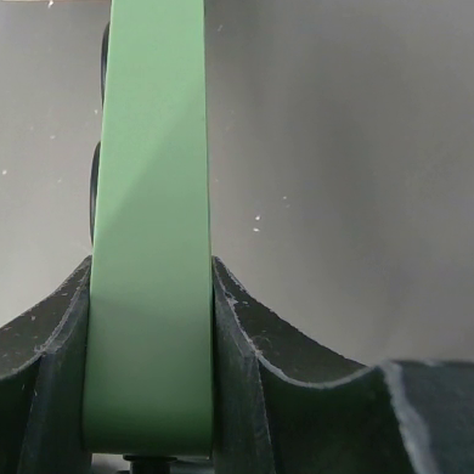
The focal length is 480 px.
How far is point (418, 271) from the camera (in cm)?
17.8
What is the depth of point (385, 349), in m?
0.18
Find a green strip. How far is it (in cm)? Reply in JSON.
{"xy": [148, 357], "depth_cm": 10.4}
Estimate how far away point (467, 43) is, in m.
0.17
